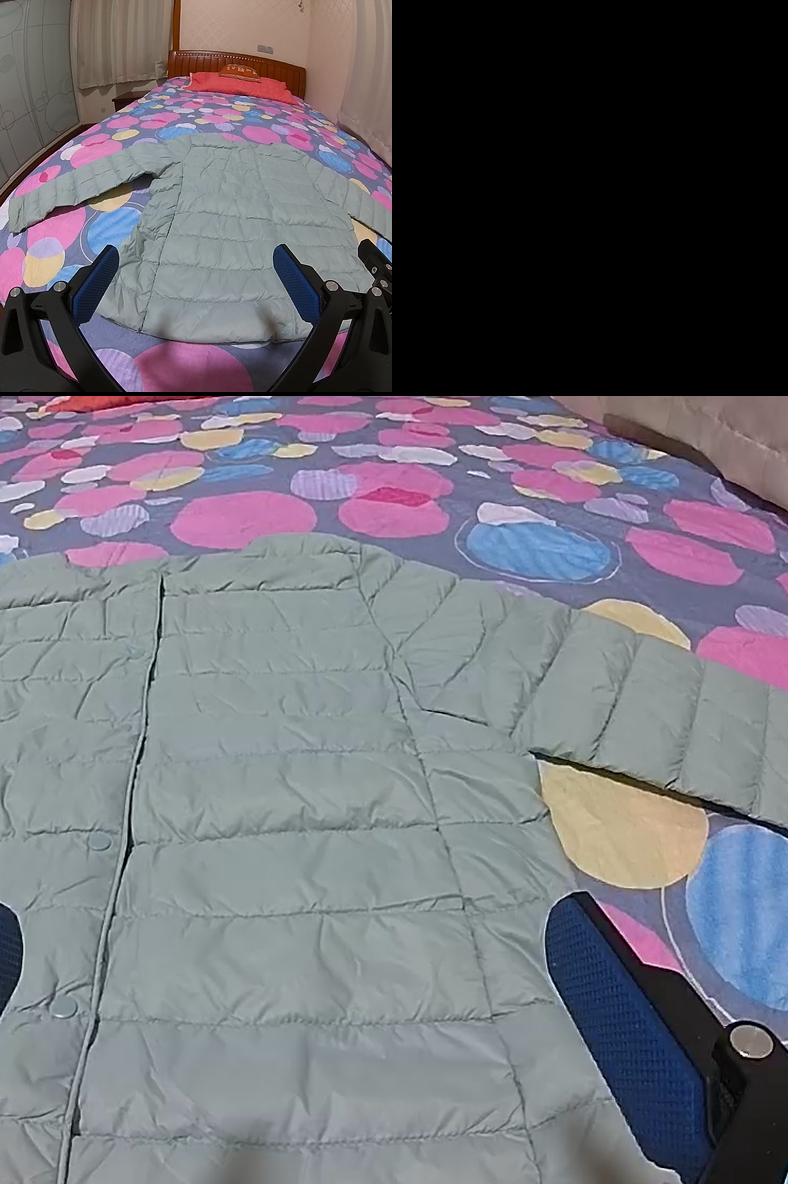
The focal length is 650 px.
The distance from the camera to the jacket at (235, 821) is 30.4cm.
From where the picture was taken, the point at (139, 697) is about 37.4cm away.
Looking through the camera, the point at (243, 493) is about 68.1cm away.
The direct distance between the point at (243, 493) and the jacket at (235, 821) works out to 52.7cm.
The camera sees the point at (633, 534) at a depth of 63.5cm.
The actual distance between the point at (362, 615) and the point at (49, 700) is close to 22.9cm.
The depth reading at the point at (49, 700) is 36.0cm.
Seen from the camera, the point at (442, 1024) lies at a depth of 24.0cm.
